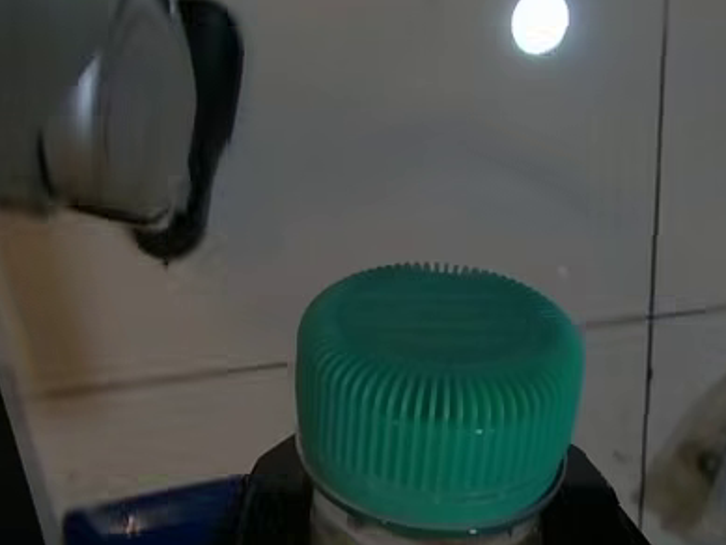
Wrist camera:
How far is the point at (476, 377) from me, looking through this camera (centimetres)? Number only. 6.6
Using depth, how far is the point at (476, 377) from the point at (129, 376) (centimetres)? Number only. 65.3
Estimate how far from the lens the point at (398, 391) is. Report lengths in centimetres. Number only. 6.5
